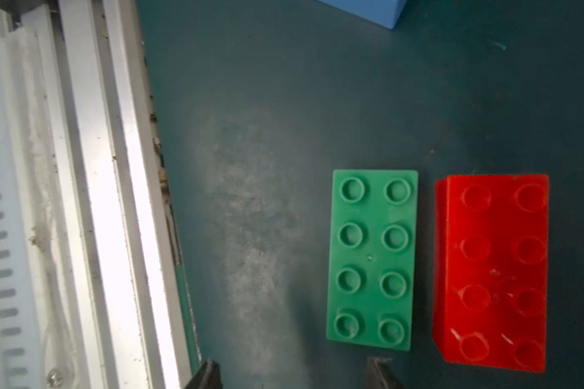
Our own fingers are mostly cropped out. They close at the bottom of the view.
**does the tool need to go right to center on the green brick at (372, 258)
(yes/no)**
Yes

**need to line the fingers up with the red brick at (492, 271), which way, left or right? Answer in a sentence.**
The side of the gripper that the red brick at (492, 271) is on is the right.

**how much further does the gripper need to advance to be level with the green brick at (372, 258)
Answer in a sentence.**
Moving straight along its axis, the tool tip reaches the level of the green brick at (372, 258) after 3.0 centimetres.

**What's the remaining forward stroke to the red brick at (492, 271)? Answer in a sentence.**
The approach-axis offset between the TCP and the red brick at (492, 271) is 1.7 centimetres.

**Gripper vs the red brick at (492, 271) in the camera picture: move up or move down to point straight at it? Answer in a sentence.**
To line up on the red brick at (492, 271), the camera view shows the gripper should go up.

